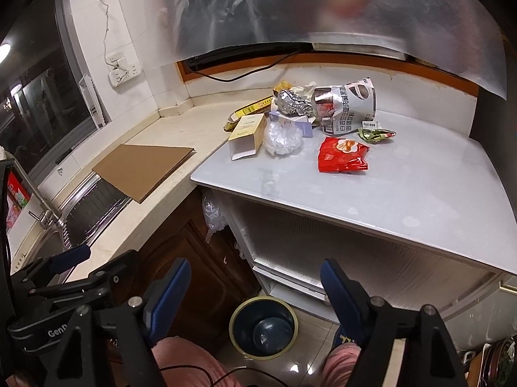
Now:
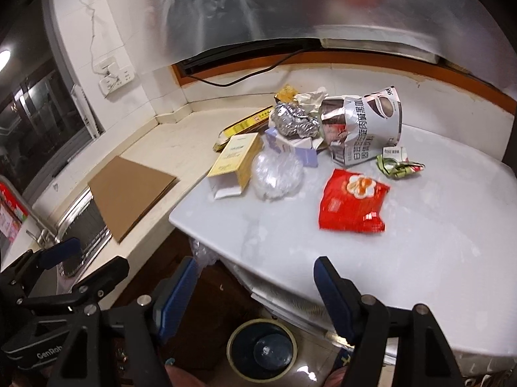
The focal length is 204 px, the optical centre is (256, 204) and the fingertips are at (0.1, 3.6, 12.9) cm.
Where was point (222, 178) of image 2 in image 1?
[239, 143]
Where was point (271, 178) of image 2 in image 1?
[280, 139]
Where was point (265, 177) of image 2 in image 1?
[275, 139]
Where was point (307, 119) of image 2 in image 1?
[304, 102]
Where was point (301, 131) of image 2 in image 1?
[299, 110]
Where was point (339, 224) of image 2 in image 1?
[333, 167]
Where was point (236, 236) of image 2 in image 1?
[255, 181]
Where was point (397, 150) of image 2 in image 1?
[373, 124]
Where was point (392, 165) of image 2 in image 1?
[370, 134]
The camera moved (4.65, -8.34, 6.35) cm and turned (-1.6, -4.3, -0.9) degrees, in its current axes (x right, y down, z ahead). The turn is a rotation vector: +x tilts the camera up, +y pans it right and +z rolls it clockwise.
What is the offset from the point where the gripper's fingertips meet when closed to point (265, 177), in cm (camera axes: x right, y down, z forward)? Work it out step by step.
In image 1: (275, 139)
Lens distortion: too large to triangulate
Depth ≈ 25.4 cm
Right of the camera = (x - centre x) * depth / focal length = (265 - 256) * 25.4 / 204 = 1.1 cm
Down from the camera = (y - centre y) * depth / focal length = (177 - 204) * 25.4 / 204 = -3.4 cm
Offset = (right, down, depth) - fingertips = (1.1, -3.4, 25.4) - (0.1, 3.6, 12.9) = (1.0, -7.0, 12.5) cm
Between the fingers? no
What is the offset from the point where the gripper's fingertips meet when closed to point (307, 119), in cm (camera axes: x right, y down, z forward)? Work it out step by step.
In image 1: (304, 102)
Lens distortion: too large to triangulate
Depth ≈ 28.3 cm
Right of the camera ≈ 7.9 cm
Down from the camera ≈ -13.0 cm
Offset = (right, down, depth) - fingertips = (7.9, -13.0, 28.3) - (0.1, 3.6, 12.9) = (7.8, -16.6, 15.4) cm
Between the fingers? no
